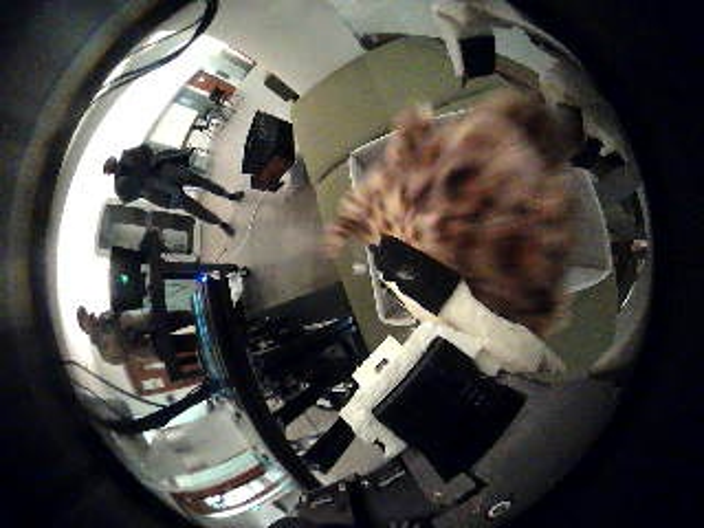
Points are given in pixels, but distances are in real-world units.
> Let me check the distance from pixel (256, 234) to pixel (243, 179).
0.93 m
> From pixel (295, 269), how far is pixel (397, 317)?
1.09 m
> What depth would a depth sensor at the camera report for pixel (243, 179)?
1.71 m
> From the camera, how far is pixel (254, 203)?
1.52 m
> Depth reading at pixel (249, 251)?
1.50 m
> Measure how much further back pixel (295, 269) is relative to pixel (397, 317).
0.99 m
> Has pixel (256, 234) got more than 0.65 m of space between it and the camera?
yes
